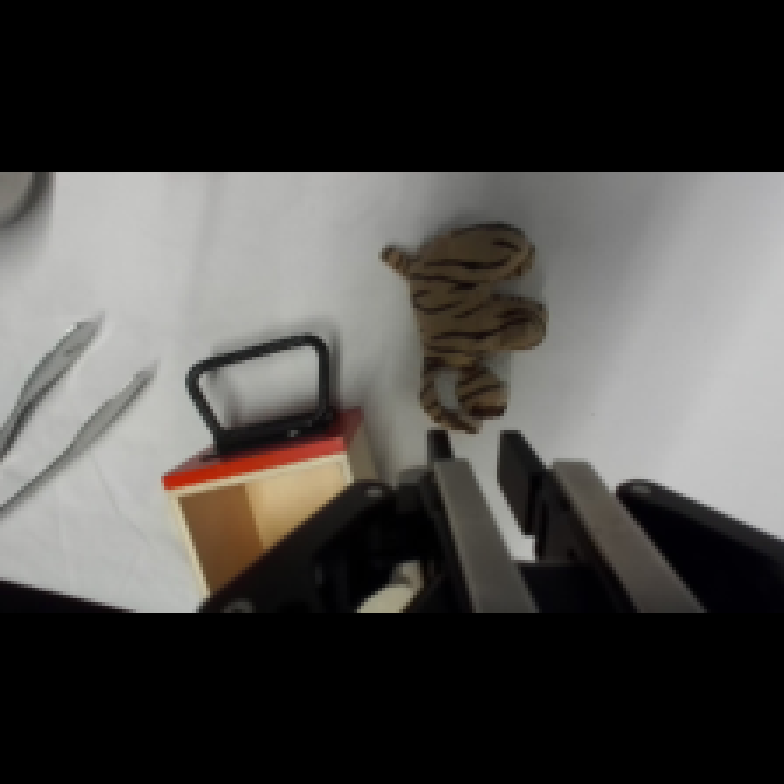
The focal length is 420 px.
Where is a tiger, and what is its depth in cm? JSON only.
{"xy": [470, 316], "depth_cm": 25.1}
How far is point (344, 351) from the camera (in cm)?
32.2
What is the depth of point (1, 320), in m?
0.321
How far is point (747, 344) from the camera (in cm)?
31.4
